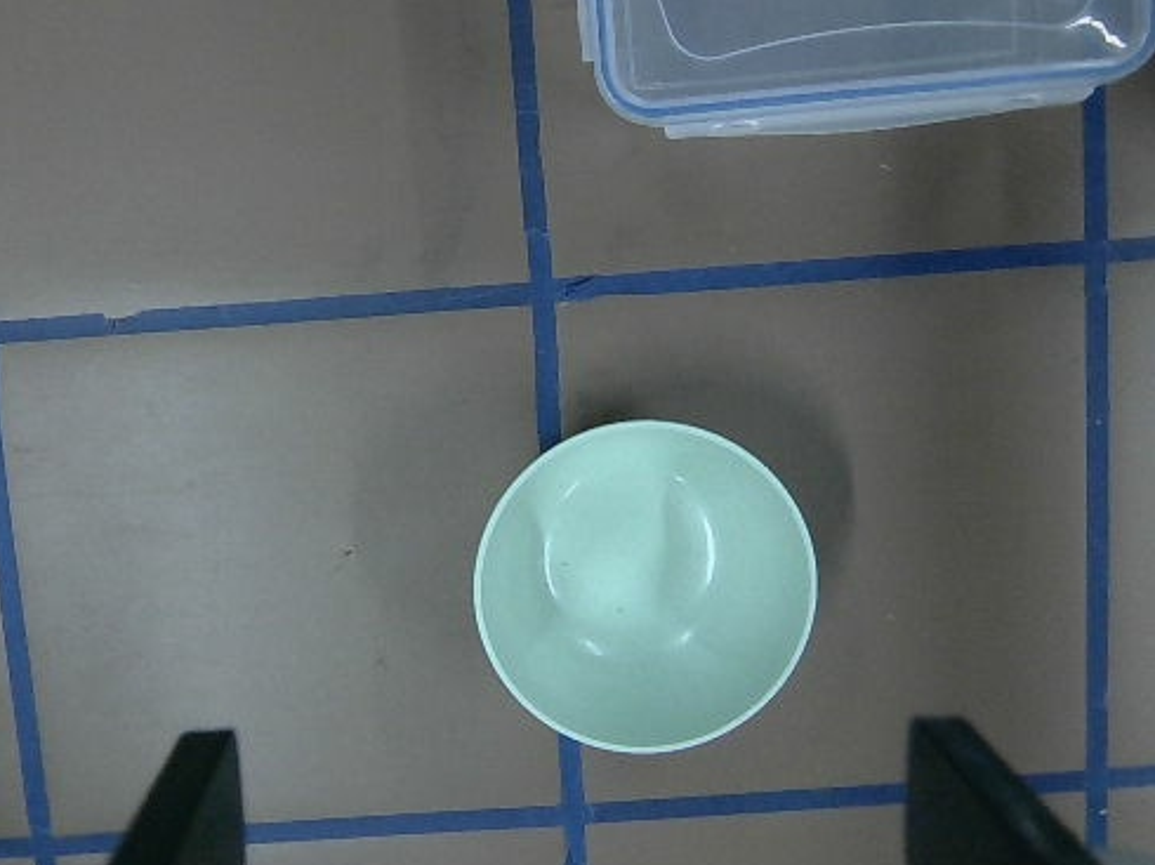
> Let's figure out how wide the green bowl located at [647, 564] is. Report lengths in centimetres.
approximately 13.6 centimetres
